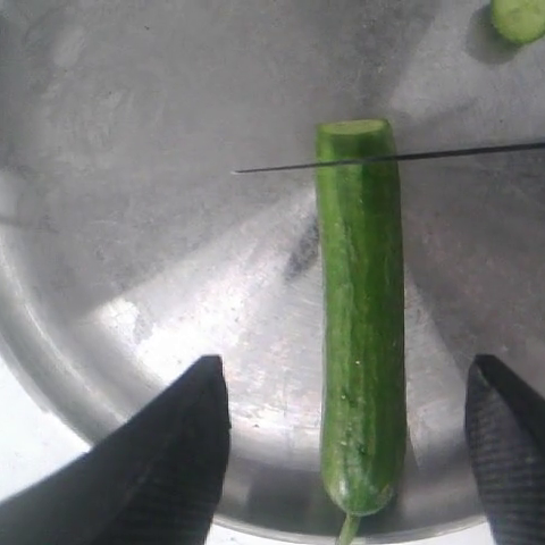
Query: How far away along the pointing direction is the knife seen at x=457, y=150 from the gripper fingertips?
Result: ~0.093 metres
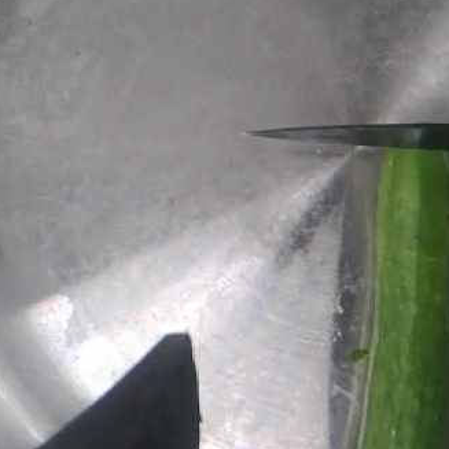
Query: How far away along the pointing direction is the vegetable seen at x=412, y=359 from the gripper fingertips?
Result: ~0.035 metres
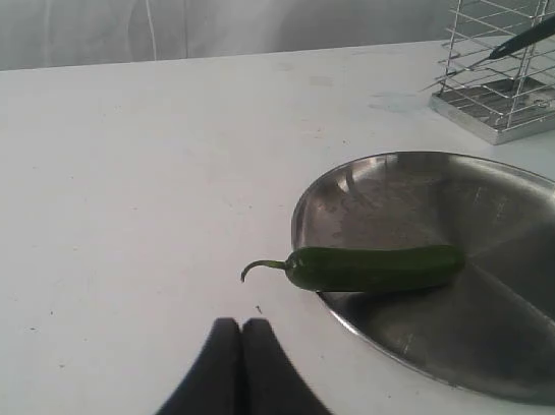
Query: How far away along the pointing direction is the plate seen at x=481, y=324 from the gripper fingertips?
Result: ~0.174 metres
